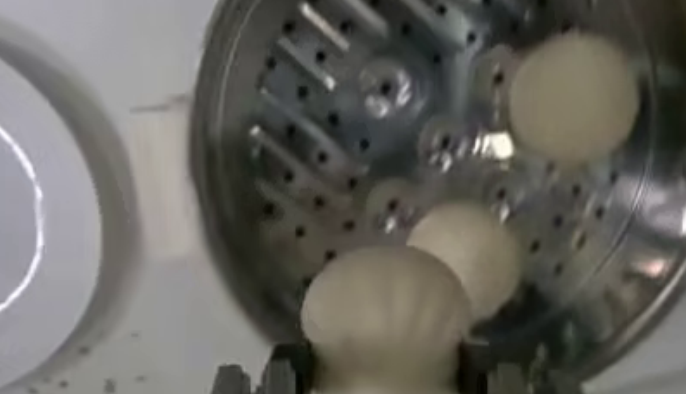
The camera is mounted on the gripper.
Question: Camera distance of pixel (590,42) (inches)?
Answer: approximately 13.3 in

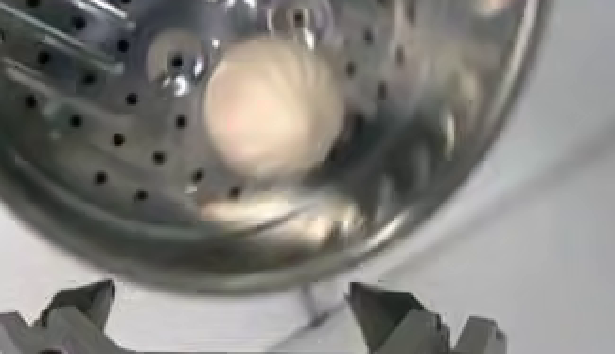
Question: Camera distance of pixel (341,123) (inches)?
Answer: approximately 13.5 in

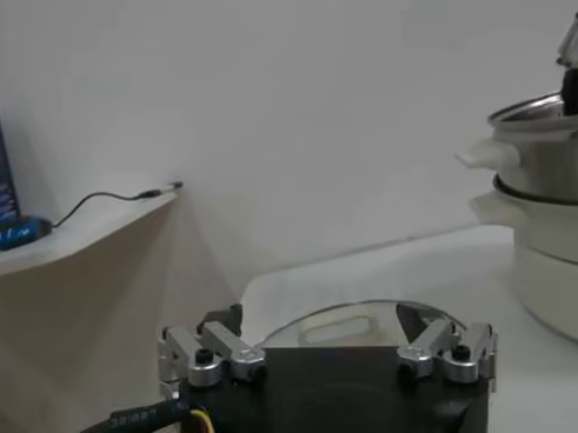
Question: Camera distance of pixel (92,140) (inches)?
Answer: approximately 30.7 in

